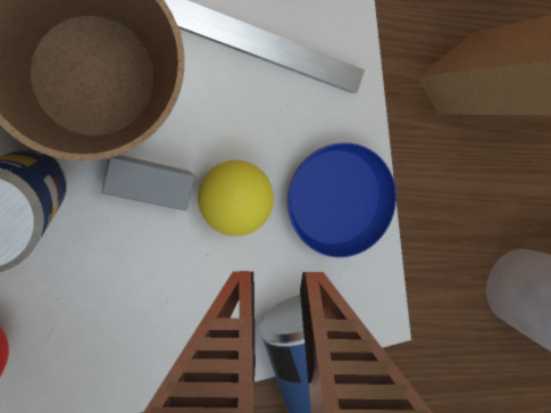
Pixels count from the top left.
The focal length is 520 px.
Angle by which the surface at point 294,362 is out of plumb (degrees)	53 deg
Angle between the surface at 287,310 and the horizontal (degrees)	90 deg
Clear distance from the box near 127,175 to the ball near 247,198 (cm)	0.7 centimeters
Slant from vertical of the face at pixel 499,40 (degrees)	0 deg
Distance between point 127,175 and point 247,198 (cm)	8.5 centimeters
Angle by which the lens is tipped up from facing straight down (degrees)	20 deg
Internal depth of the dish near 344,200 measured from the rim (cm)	1.6 centimeters
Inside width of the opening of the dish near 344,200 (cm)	9.1 centimeters
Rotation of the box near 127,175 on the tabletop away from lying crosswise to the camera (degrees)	15 deg
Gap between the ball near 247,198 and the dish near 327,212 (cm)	1.7 centimeters
